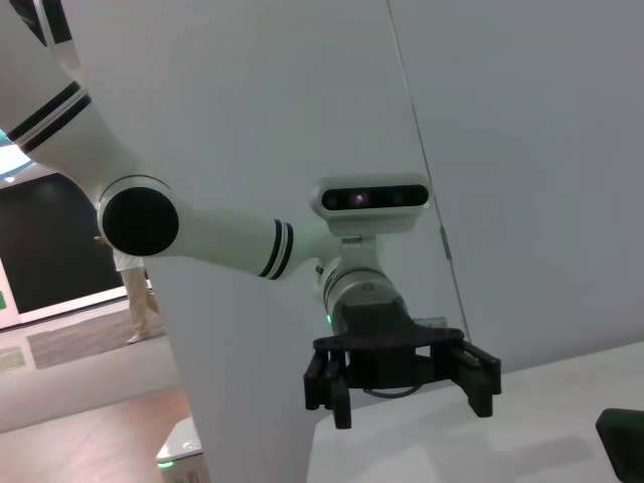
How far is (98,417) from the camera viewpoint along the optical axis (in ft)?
9.73

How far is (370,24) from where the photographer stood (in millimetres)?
762

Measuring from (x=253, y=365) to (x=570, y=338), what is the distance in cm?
42.0

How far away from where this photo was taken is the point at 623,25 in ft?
2.45

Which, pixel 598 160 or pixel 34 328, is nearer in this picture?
pixel 598 160

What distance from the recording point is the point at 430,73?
76.8 centimetres

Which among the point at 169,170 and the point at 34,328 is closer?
the point at 169,170

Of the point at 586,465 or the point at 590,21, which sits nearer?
the point at 586,465

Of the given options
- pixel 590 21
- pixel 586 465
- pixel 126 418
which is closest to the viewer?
pixel 586 465

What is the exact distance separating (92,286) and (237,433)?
12.705ft

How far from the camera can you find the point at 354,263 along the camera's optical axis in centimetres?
50.6

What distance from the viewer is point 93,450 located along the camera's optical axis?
8.347 ft

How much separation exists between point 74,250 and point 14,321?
27.13 inches

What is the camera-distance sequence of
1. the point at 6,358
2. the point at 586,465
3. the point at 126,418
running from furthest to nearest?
the point at 6,358
the point at 126,418
the point at 586,465

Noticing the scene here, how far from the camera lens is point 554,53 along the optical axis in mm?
758

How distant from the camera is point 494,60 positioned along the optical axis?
763 millimetres

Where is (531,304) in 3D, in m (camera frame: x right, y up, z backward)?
(0.266, -0.081, -0.804)

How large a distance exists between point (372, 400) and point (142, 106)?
0.48 metres

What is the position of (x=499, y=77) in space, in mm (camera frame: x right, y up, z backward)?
(213, 206, -765)

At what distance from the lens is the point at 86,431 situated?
110.46 inches

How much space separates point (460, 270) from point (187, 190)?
1.219ft

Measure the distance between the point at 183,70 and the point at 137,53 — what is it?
62mm

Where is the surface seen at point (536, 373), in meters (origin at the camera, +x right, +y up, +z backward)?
(0.258, -0.163, -0.762)
